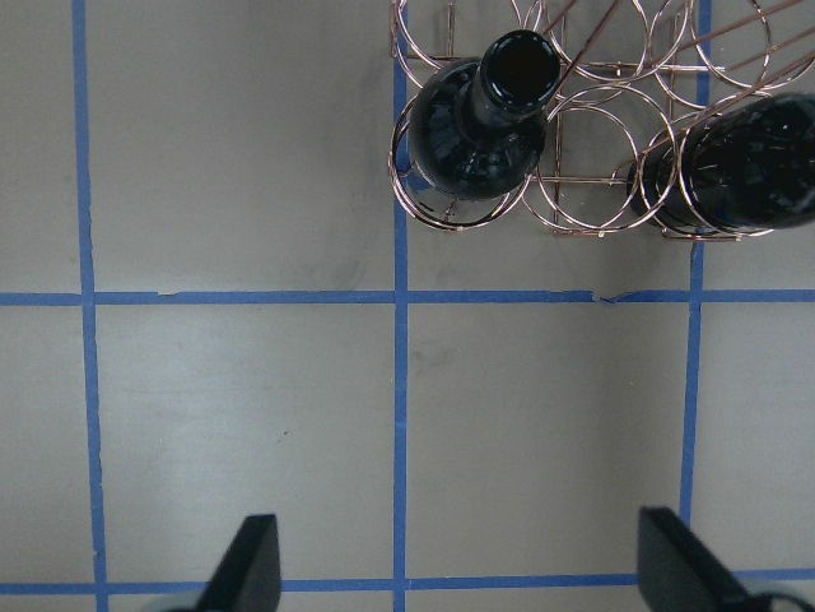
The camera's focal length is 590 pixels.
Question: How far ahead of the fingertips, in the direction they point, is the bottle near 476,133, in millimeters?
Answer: 120 millimeters

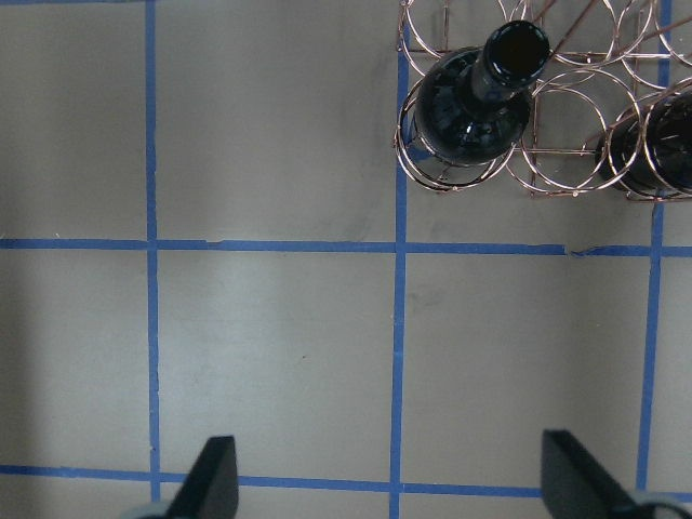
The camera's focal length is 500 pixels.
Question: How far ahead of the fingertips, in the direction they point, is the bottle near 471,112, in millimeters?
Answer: 137 millimeters

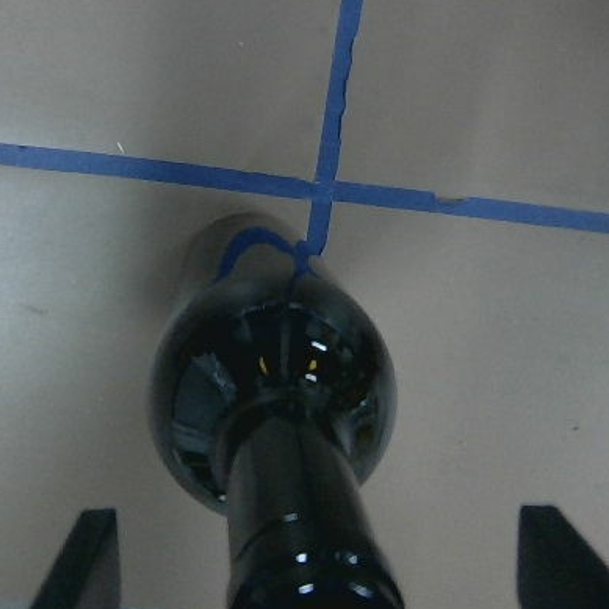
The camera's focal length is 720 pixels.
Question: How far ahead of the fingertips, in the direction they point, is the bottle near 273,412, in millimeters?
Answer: 8 millimeters

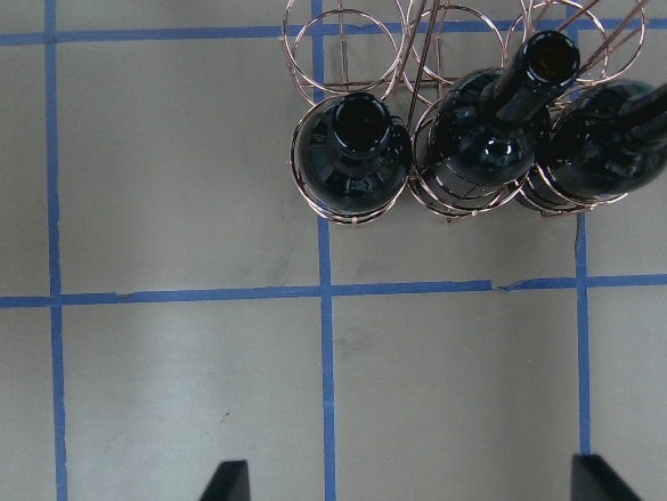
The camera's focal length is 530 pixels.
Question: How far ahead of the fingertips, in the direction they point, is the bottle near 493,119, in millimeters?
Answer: 147 millimeters

